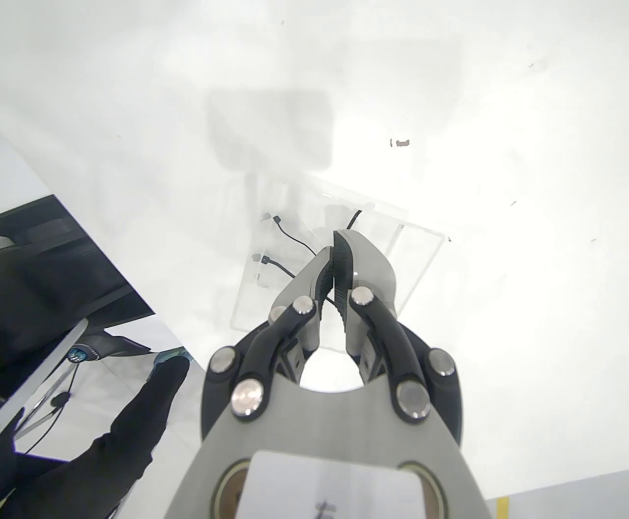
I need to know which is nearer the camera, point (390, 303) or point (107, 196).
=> I'd say point (390, 303).
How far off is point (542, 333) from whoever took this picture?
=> Its depth is about 19.8 centimeters.
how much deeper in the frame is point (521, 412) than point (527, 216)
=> Just about 8.9 centimeters.
